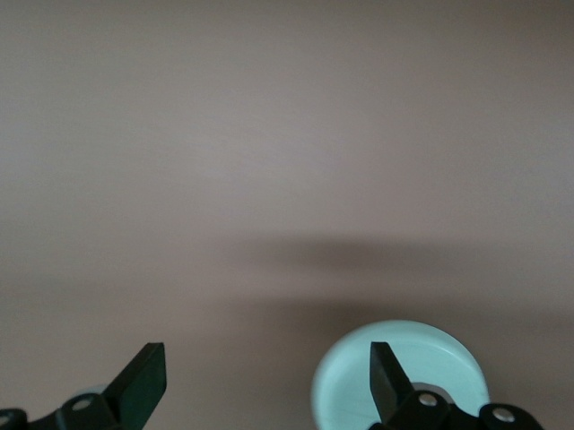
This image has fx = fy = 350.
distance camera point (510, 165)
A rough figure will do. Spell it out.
Fourteen inches

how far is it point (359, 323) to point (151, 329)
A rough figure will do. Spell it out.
Nine inches

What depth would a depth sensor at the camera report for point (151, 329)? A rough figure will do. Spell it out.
Fifteen inches

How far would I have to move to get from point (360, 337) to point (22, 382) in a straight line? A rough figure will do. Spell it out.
Fifteen inches

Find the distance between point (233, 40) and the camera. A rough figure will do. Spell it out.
Fourteen inches

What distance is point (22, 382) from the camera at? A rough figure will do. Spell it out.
Sixteen inches

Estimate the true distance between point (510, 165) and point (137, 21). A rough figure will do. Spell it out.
Sixteen inches

